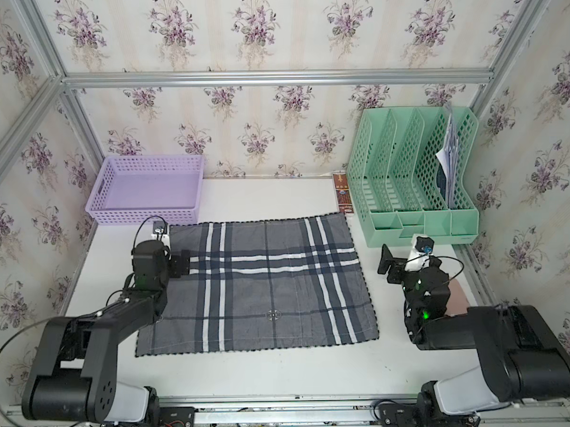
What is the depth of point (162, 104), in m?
1.054
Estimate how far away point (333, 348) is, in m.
0.858
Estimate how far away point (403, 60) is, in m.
0.967
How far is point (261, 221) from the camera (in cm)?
110.6
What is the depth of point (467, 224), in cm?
107.2
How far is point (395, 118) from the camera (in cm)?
102.3
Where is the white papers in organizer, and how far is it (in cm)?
(446, 158), 93.6 cm
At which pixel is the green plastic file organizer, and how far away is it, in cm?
(413, 174), 109.0 cm
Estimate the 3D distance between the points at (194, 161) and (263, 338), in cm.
64.2
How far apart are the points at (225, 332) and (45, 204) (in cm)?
59.0
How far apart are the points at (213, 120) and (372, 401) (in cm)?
88.5
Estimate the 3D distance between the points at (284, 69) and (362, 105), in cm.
27.5
